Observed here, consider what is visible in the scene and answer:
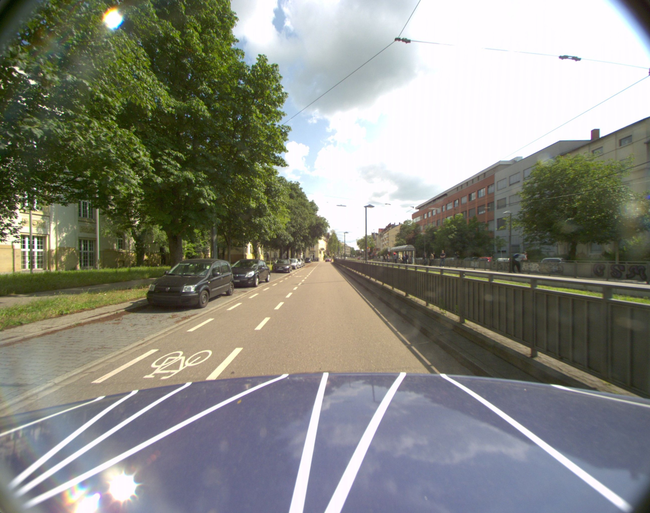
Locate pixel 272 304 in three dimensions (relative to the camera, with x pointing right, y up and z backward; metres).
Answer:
(-1.93, -1.65, -8.22)

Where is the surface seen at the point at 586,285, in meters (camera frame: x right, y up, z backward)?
(11.43, -1.15, -10.01)

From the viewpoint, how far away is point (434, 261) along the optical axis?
29.3 m

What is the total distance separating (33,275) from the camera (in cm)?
1717

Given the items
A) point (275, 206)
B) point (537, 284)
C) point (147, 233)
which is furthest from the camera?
point (147, 233)

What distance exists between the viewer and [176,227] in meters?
11.2

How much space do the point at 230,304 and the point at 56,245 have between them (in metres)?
25.1

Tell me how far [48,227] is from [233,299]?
2462cm

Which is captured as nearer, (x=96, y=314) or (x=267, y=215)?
(x=96, y=314)

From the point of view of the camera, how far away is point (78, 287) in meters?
10.9

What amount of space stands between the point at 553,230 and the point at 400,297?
30670 millimetres

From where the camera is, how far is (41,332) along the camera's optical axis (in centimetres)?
505

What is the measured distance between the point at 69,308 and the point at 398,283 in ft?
32.6

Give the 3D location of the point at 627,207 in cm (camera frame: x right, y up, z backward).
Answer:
(2217, 378, -1683)

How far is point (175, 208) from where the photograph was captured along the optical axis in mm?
12120

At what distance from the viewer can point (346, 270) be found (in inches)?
940

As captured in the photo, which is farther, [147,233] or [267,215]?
[147,233]

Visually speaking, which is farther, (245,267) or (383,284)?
(245,267)

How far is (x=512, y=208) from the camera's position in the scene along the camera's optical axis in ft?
156

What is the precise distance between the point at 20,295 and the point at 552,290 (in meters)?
22.1

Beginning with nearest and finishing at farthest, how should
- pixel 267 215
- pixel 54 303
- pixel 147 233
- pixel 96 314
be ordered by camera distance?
pixel 96 314 → pixel 54 303 → pixel 267 215 → pixel 147 233

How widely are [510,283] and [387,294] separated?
10.2m

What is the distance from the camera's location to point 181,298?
6439 mm
